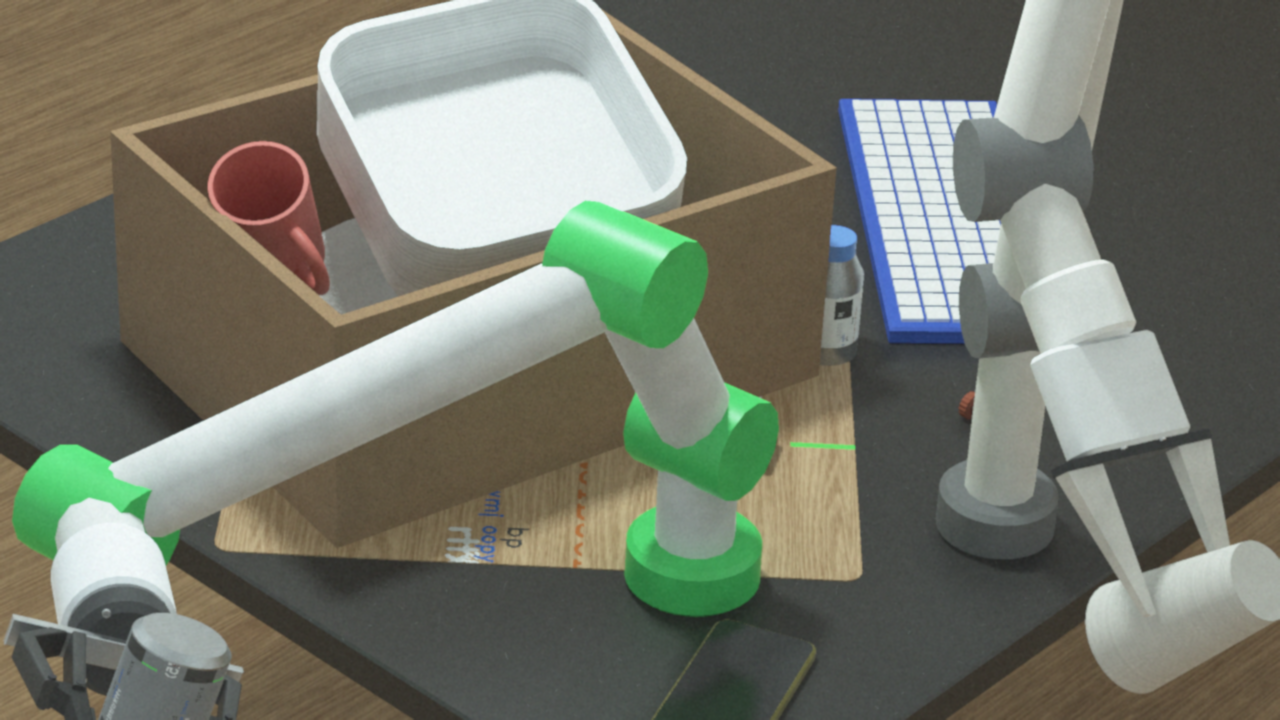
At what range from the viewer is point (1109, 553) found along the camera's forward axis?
182.2 centimetres

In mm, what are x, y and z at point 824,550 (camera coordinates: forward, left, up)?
(2158, -122, -126)

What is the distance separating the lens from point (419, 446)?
2.138 metres

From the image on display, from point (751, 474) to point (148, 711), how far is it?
0.526 meters

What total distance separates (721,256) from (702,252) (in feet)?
1.037

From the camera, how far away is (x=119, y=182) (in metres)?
2.260

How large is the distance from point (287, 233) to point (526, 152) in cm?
20.7

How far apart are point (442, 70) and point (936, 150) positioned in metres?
0.466

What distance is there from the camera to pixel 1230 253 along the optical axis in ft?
8.252

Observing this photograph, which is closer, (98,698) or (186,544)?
(186,544)

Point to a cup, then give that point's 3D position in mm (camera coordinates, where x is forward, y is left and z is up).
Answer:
[1184, 616], at (1817, -303, -143)

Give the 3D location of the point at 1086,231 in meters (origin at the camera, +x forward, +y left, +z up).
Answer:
(1.878, -0.256, 0.074)

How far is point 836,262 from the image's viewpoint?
2314 mm

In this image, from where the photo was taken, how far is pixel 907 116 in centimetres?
264.7

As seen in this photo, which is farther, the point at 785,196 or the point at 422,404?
the point at 785,196

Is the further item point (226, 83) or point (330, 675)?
point (226, 83)

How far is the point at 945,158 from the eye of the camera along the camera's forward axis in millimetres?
2589

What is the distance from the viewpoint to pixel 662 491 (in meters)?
2.072

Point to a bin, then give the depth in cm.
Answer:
(487, 132), 229.8 cm
